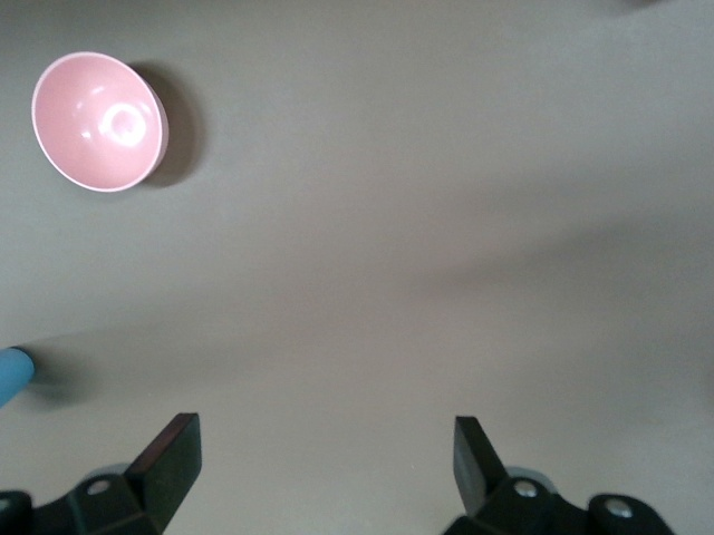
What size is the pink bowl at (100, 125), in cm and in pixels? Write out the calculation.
Real size ≈ 13.1 cm
Opposite edges: (54, 165), (141, 78)
Size in pixels = sqrt((141 - 54)^2 + (165 - 78)^2) = 123 px
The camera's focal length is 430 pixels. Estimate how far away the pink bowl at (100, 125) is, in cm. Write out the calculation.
Depth = focal length * real size / size in pixels = 430 * 13.1 / 123 = 45.8 cm
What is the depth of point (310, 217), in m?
0.51
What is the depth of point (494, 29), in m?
0.45
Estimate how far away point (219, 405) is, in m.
0.58
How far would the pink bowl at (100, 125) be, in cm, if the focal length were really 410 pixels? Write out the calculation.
Depth = focal length * real size / size in pixels = 410 * 13.1 / 123 = 43.7 cm
